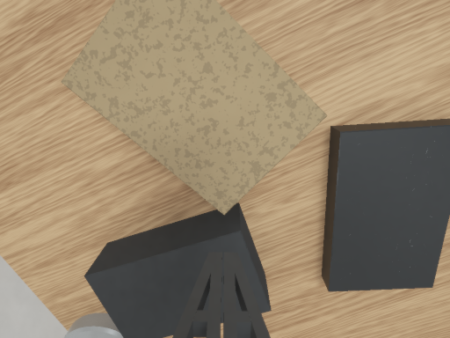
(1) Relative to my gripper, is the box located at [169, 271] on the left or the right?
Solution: Left.
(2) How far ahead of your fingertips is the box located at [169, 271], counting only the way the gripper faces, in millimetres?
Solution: 98 mm.
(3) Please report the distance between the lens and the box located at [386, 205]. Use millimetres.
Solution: 231 mm.
